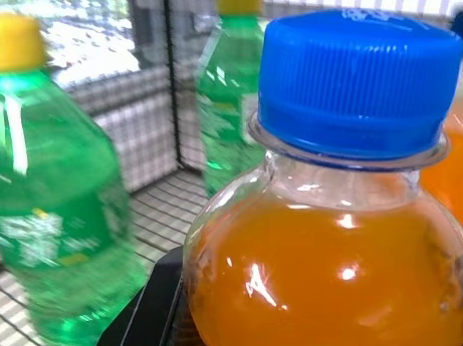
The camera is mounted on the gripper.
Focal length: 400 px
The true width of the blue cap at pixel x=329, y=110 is 2.9 cm.
